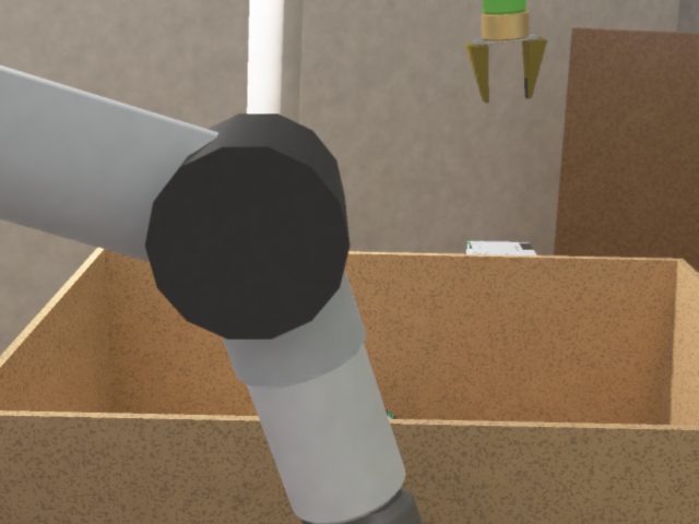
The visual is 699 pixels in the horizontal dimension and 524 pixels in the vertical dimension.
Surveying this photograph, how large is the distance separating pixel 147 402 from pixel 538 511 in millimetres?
533

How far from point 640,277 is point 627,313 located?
0.133 ft

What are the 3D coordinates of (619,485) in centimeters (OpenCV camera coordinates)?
(17.9, 14.8, 66.7)

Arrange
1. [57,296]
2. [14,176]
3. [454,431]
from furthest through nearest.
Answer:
[57,296]
[454,431]
[14,176]

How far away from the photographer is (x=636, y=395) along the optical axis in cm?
107.5

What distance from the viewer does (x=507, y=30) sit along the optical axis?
140.0 centimetres

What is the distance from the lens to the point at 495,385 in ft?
3.521

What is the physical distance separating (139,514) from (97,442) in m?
0.058

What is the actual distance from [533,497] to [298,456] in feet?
0.833

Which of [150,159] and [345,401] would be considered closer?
[150,159]

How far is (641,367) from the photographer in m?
1.066

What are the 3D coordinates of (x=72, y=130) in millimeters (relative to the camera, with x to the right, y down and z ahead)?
(-117, -56, 428)

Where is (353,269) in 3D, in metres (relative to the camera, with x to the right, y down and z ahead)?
(0.004, 0.007, 1.037)

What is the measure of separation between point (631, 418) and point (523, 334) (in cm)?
15.4

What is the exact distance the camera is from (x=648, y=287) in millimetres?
1040

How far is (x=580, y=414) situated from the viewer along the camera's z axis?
108.2 cm

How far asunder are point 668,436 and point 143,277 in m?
0.578

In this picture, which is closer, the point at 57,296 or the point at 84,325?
the point at 57,296

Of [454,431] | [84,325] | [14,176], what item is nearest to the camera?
[14,176]

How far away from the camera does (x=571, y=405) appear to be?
1.079 metres

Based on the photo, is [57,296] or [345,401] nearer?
[345,401]

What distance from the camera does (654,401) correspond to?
1077 millimetres

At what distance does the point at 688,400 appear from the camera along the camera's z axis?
3.248ft
